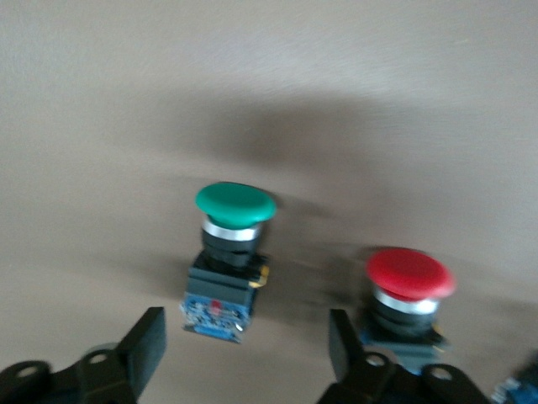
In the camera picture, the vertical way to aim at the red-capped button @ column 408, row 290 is up.
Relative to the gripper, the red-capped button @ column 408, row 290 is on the right.
